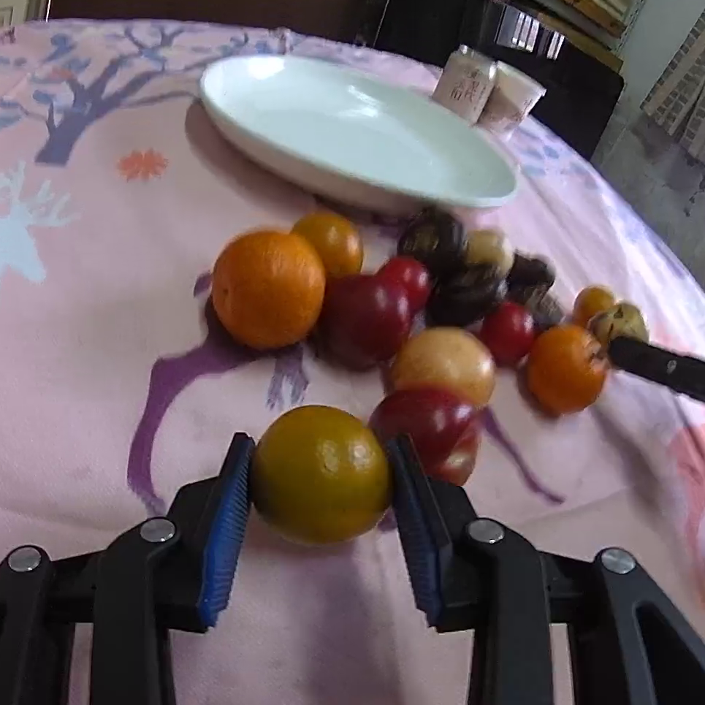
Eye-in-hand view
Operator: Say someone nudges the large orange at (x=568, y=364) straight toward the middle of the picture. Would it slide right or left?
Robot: left
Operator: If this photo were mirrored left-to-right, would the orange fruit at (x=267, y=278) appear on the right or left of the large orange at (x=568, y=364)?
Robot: right
